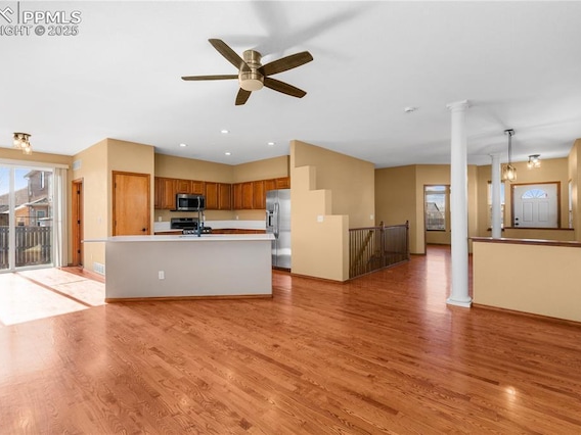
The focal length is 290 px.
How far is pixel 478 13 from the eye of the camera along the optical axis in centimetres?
229

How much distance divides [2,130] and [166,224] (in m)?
3.48

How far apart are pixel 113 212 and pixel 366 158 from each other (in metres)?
6.39

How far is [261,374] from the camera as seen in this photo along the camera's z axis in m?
2.39

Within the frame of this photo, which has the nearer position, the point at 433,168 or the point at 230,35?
the point at 230,35

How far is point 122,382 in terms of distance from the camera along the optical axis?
224 cm

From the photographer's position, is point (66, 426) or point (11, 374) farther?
point (11, 374)

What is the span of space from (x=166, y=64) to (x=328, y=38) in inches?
64.8

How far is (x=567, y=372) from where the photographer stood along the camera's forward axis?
8.22ft

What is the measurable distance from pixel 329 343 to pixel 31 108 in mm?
5038

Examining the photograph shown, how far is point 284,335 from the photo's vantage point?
10.4ft

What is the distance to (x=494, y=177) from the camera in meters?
7.29

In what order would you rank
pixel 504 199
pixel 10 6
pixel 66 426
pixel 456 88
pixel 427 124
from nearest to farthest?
pixel 66 426, pixel 10 6, pixel 456 88, pixel 427 124, pixel 504 199

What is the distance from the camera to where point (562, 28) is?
8.12ft

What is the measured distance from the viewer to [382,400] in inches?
81.9

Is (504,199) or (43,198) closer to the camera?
(43,198)

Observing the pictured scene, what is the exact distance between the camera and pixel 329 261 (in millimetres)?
5755

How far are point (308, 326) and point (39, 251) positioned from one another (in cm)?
718

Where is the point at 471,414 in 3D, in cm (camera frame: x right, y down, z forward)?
(118, 129, 196)

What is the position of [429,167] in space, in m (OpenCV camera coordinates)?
(4.29, -1.54, 9.19)

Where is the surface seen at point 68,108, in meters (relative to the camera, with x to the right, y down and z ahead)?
(-3.17, -1.55, 4.02)

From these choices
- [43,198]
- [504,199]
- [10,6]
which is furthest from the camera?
[504,199]

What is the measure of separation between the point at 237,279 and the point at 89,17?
3.50 m
